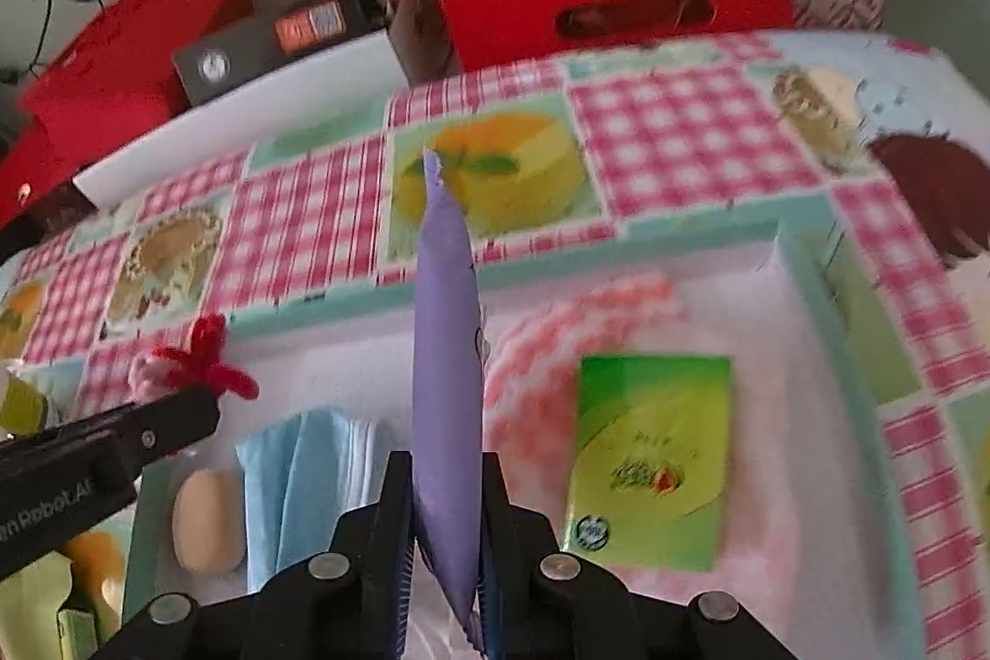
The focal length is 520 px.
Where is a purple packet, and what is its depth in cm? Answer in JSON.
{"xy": [449, 378], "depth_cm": 10.3}
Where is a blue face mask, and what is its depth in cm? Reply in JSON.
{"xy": [293, 496], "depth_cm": 18.5}
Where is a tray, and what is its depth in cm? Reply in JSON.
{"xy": [794, 276], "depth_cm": 17.3}
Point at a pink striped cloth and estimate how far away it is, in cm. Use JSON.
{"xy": [563, 327], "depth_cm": 17.3}
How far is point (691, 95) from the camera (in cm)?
27.1
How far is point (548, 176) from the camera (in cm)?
27.0
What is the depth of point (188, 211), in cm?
37.5
